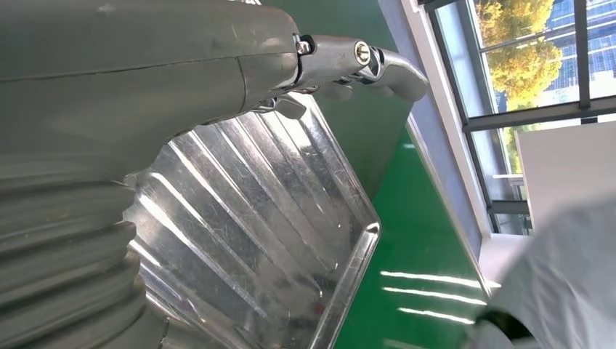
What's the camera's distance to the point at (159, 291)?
0.235 m
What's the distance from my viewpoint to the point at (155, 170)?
0.240 m
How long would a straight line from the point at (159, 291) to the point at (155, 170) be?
0.092 m
